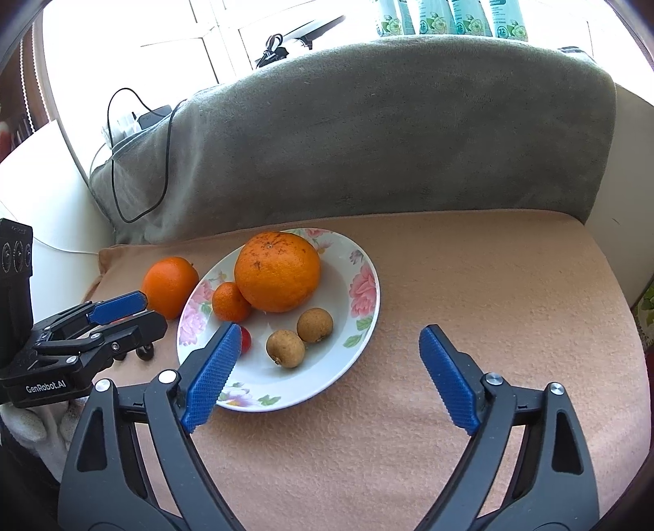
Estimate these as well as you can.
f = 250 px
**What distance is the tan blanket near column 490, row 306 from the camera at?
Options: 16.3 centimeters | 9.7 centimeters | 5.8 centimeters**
16.3 centimeters

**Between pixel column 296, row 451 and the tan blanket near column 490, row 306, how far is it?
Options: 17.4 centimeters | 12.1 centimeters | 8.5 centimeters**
17.4 centimeters

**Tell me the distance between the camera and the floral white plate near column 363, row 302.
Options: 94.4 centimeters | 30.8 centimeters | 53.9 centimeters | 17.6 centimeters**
17.6 centimeters

